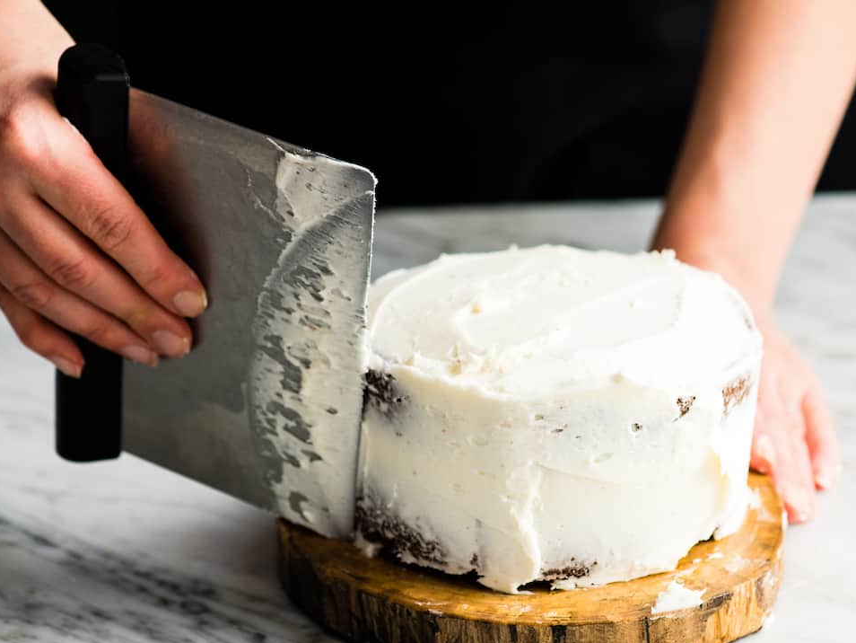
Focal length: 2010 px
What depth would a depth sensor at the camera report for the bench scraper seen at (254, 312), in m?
Roughly 0.764 meters

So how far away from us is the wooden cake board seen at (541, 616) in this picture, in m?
Roughly 0.750 meters

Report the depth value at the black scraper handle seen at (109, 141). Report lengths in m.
Roughly 0.747 meters

